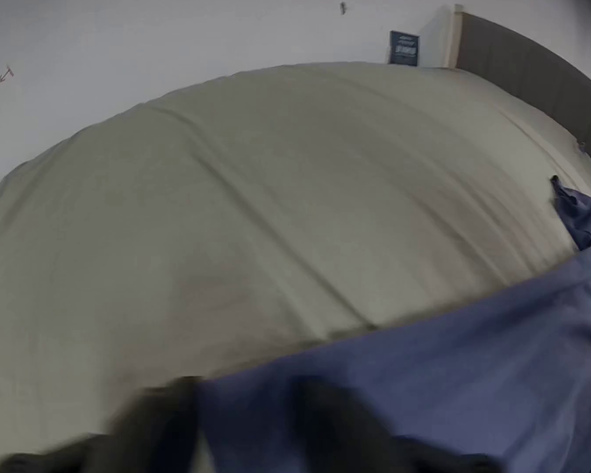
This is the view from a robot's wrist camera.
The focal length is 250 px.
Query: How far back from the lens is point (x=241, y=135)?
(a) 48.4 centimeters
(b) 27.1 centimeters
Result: b
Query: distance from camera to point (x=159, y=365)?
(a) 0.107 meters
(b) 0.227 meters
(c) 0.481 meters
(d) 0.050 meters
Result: a
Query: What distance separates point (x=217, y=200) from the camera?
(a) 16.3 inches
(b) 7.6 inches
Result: b
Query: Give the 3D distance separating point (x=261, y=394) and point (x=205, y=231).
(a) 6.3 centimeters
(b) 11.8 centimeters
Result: b
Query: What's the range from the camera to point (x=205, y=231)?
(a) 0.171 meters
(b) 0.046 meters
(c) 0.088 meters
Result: a
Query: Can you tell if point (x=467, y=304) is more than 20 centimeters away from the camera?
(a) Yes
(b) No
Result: b
